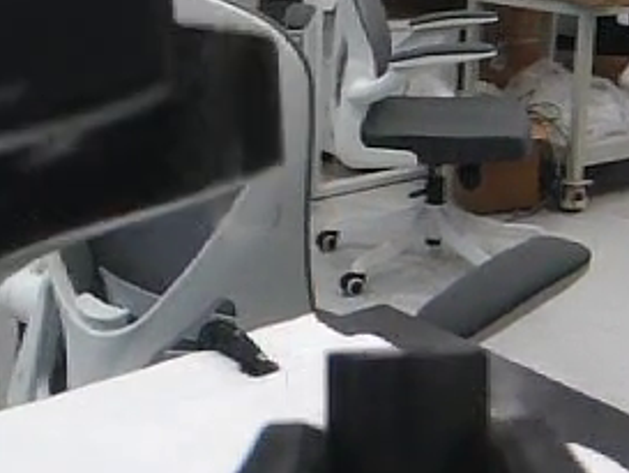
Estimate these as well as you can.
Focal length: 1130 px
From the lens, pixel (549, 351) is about 252 centimeters away.
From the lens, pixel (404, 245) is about 312 centimeters away.
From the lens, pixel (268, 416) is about 71 centimeters away.
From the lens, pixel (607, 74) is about 371 centimeters away.
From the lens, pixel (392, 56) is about 288 centimeters away.
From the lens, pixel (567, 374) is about 240 centimeters away.
